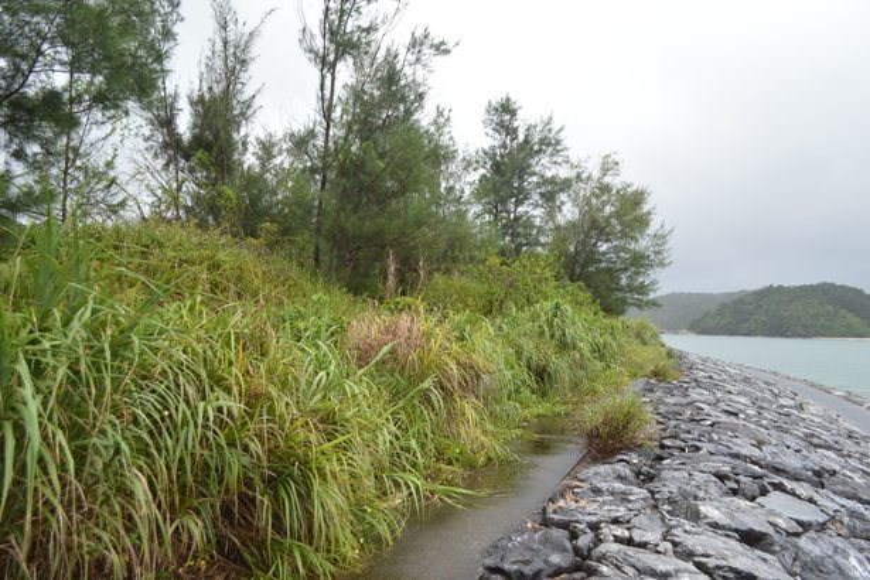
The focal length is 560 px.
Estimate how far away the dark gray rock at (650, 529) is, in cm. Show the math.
Edges: (629, 529), (666, 529)
True span: about 18.6 cm
Span in pixels = 666 - 629 = 37 px
Depth = focal length * true span / span in pixels = 560 * 18.6 / 37 = 281.5 cm
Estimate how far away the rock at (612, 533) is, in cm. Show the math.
Edges: (597, 531), (630, 535)
True span: about 15.8 cm
Span in pixels = sqrt((630 - 597)^2 + (535 - 531)^2) = 33 px
Depth = focal length * true span / span in pixels = 560 * 15.8 / 33 = 268.1 cm
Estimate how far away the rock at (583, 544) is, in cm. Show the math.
Edges: (583, 533), (583, 559)
True span: about 11.9 cm
Span in pixels = 559 - 533 = 26 px
Depth = focal length * true span / span in pixels = 560 * 11.9 / 26 = 256.3 cm
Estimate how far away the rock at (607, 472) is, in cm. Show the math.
Edges: (577, 476), (636, 478)
True span: about 39.2 cm
Span in pixels = sqrt((636 - 577)^2 + (478 - 476)^2) = 59 px
Depth = focal length * true span / span in pixels = 560 * 39.2 / 59 = 372.1 cm
